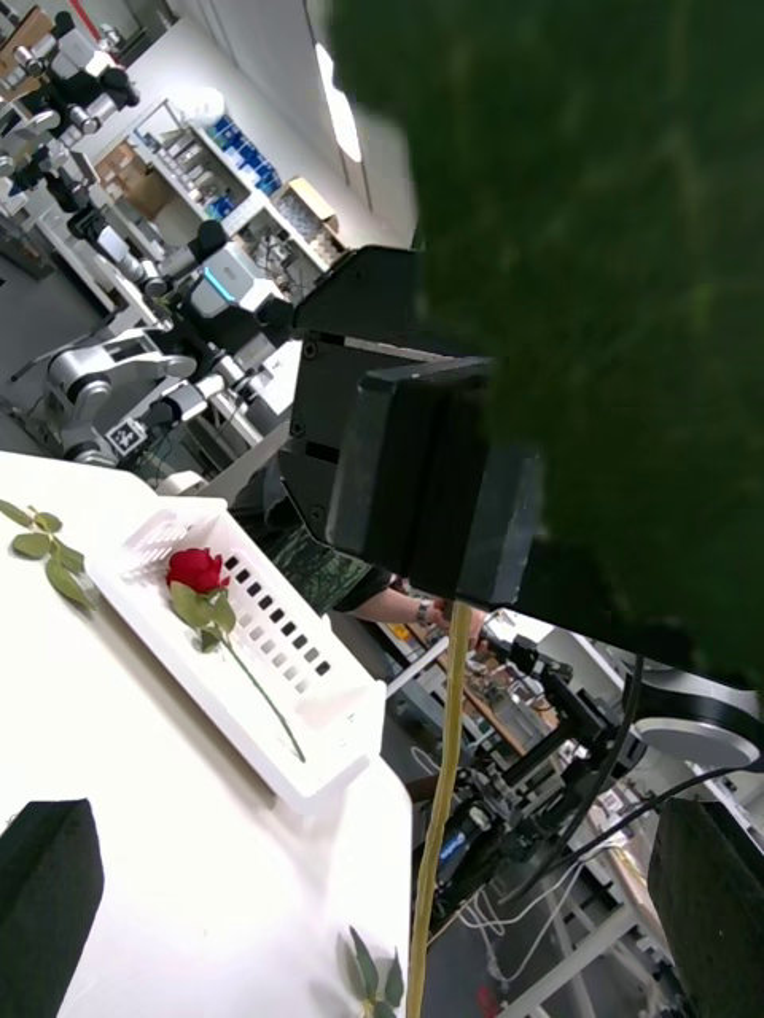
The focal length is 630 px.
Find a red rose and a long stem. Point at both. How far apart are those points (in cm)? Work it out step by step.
Red rose: at (199, 570), depth ≈ 79.5 cm
Long stem: at (223, 641), depth ≈ 80.0 cm
Gap in the image plane ≈ 9.7 cm
Depth gap = 80.0 - 79.5 = 0.5 cm
Straight-line distance = √(gap in the image plane² + depth gap²) = √(9.7² + 0.5²) = 9.7 cm
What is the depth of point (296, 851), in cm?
62.5
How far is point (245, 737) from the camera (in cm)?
63.2
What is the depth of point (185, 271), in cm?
223.0
